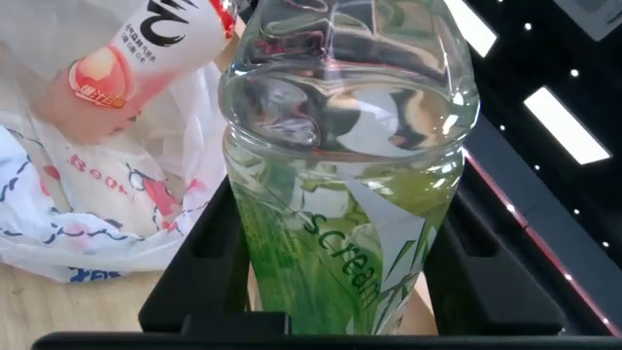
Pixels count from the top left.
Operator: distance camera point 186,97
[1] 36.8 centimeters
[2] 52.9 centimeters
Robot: 1
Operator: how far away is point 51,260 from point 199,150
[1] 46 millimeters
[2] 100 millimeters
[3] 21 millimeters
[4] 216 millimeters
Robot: 4
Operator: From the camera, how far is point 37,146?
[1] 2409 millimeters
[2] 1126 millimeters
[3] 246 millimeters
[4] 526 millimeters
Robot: 3
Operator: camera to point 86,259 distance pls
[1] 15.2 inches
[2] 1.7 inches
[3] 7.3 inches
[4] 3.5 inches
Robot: 3
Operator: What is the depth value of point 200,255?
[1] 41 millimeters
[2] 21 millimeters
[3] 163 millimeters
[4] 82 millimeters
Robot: 4
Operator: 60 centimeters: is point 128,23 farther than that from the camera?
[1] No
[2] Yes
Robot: 1
